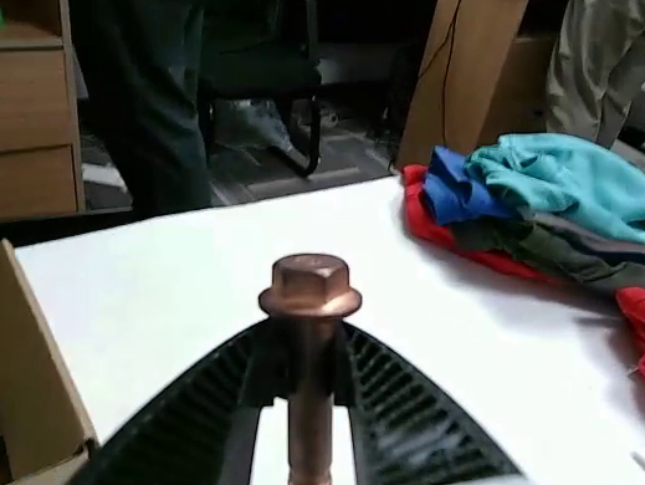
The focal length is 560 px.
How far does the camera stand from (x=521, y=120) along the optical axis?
6.309 feet

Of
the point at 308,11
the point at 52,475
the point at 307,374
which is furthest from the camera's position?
the point at 308,11

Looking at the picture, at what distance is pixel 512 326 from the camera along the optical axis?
0.410 m

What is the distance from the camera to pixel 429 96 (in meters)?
1.998

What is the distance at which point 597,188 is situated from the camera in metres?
0.460

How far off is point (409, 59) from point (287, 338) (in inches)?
92.47

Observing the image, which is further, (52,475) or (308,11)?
(308,11)

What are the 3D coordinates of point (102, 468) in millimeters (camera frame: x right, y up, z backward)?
(-33, -34, -85)

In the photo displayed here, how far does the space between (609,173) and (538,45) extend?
145.0 centimetres

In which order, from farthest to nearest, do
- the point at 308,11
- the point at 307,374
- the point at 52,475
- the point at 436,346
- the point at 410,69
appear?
the point at 410,69 > the point at 308,11 > the point at 436,346 > the point at 52,475 > the point at 307,374

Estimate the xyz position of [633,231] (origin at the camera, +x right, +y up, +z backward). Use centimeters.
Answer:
(22.3, 0.8, -40.1)

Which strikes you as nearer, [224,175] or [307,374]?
[307,374]

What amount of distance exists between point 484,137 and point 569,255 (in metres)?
1.535

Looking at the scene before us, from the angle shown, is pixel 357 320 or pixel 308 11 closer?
pixel 357 320

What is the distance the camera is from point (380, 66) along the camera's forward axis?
2722 mm

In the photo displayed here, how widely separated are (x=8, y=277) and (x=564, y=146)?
450mm

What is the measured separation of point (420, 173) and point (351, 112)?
2261 millimetres

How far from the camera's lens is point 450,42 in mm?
1858

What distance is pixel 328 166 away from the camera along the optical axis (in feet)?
7.342

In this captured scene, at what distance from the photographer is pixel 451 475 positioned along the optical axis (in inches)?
3.26

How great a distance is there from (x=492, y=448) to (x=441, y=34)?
1983mm

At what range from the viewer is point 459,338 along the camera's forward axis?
39.4 centimetres

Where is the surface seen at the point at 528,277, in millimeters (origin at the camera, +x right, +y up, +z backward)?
(165, -28, -447)
